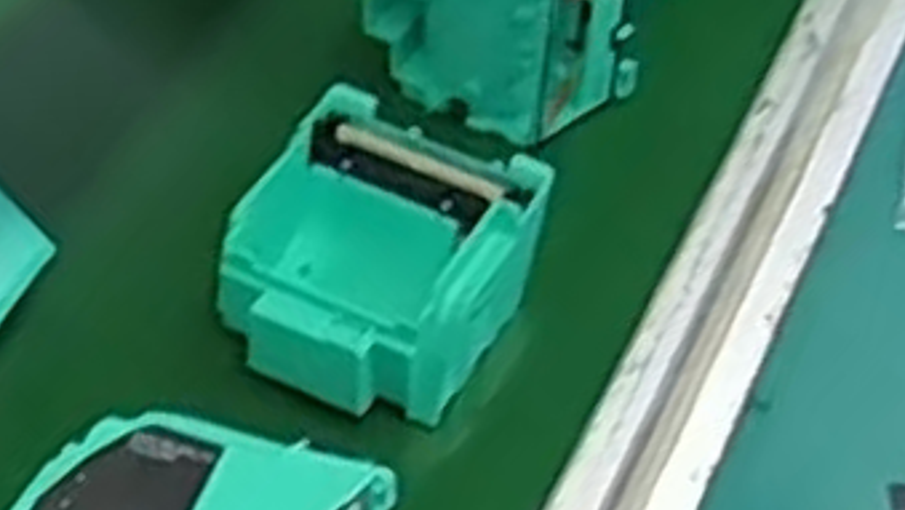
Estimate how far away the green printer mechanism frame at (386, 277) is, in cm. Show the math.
Edges: (423, 131), (317, 400)
Real size ≈ 8.2 cm
Size in the image = √((423 − 317)² + (400 − 131)²) = 289 px
Focal length ≈ 1590 px
Distance from the camera = focal length × real size ÷ size in the image = 1590 × 8.2 ÷ 289 = 45.1 cm
